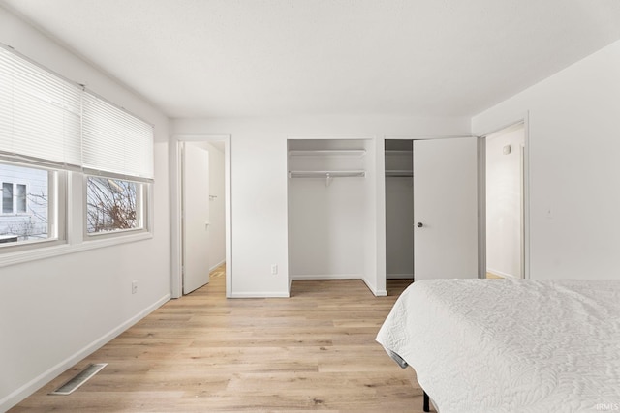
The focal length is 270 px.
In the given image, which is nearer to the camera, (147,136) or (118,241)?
(118,241)

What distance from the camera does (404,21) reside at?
5.42 feet

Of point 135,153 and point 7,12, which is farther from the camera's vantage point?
point 135,153

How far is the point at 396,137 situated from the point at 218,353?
3.05 m

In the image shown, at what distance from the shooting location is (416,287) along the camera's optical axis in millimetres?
1509

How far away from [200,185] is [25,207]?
2.19 m

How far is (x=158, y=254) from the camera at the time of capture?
3174 millimetres

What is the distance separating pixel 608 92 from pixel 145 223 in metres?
4.22

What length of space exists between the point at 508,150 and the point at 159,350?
5110 mm

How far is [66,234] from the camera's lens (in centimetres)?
202

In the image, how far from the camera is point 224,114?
11.0 ft

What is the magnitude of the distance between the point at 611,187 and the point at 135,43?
11.4 ft

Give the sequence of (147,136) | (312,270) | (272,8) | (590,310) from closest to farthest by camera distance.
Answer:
1. (590,310)
2. (272,8)
3. (147,136)
4. (312,270)

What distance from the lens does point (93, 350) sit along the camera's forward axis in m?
2.18

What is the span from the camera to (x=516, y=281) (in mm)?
1543

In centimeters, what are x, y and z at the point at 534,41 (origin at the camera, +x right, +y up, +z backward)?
(153, 113, -187)

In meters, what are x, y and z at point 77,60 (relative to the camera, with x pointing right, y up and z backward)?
(-1.76, 1.11, -2.07)

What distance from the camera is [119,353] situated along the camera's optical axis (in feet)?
7.09

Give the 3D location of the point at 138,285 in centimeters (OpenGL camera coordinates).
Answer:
(-175, -81, -278)

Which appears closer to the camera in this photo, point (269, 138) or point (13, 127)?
point (13, 127)

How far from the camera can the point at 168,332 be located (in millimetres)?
2531

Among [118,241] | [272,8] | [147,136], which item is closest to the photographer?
[272,8]

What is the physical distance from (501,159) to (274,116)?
3.64 meters
